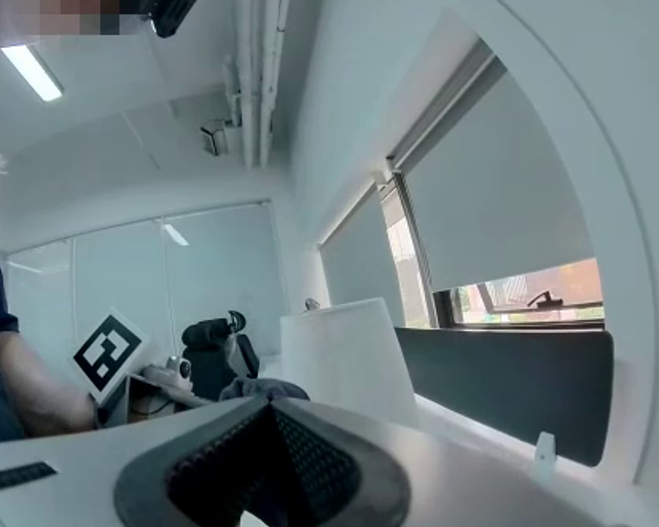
Estimate the camera's range to the surface at (368, 336). Reply in plain English. The camera depth at the surface at (368, 336) is 0.22 m.
What distance is the shade at (349, 354) from the camera at? Reply in plain English. The camera depth at the shade at (349, 354) is 0.22 m.
Is the surface at (250, 226) located more distant from the camera compared to the surface at (347, 204)? (Y/N) Y
What's the range from the camera to the surface at (131, 233)? Reply in plain English. From the look of it, the surface at (131, 233) is 2.19 m from the camera.
Given 1.2 m, is the surface at (183, 273) nearer the camera than that? (Y/N) N
Please report the distance between the lens and the surface at (237, 212). Reply in plain English. Seen from the camera, the surface at (237, 212) lies at a depth of 2.59 m.
What's the distance to the surface at (295, 212) from the camera position? Reply in plain English. In this image, the depth of the surface at (295, 212) is roughly 2.75 m.
